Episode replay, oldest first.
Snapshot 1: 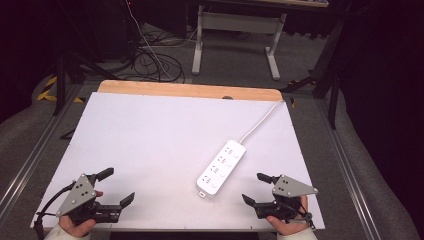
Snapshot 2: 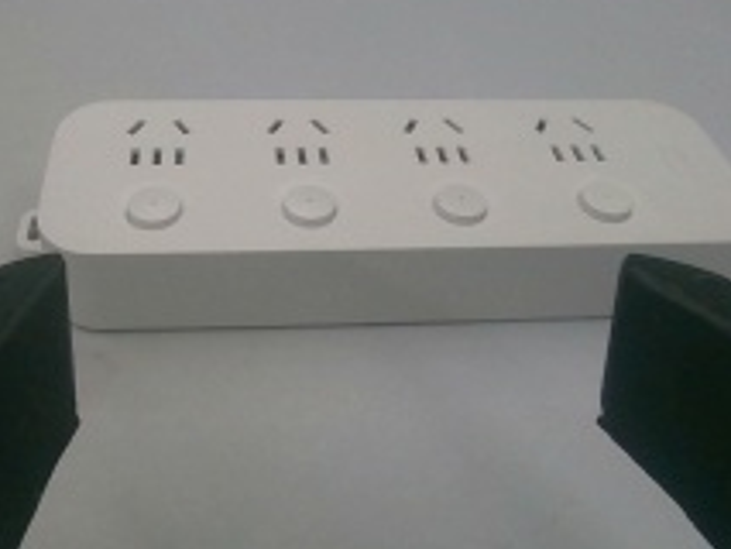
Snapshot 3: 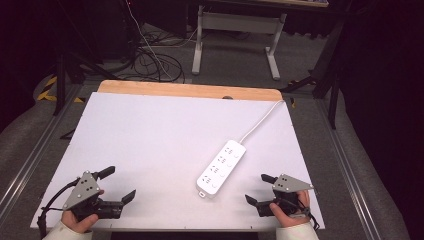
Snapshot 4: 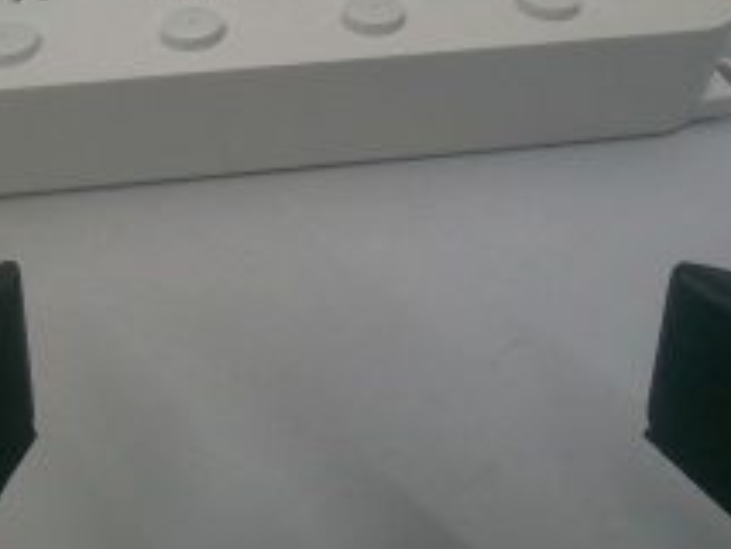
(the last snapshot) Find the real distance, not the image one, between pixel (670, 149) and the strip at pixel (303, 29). ~97 millimetres
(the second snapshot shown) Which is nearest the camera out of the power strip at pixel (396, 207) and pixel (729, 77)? The power strip at pixel (396, 207)
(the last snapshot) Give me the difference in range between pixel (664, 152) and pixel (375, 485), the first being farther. ~62 millimetres
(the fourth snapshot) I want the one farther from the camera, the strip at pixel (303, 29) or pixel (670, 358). The strip at pixel (303, 29)
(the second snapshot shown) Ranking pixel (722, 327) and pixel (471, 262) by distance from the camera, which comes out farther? Pixel (471, 262)
